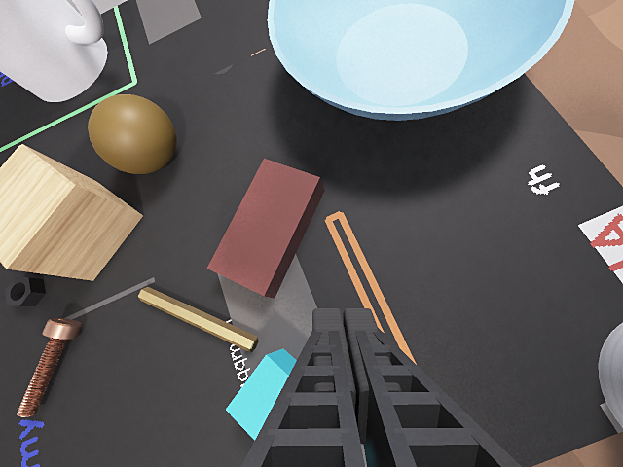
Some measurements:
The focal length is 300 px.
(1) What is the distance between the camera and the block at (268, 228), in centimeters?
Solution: 14.3 cm.
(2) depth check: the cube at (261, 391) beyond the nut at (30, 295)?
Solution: No.
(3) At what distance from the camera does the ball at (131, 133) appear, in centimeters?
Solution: 14.9 cm.
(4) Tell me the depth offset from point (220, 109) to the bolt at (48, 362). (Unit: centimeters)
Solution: -3.8 cm.
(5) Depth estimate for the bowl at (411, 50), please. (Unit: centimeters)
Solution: 17.1 cm.
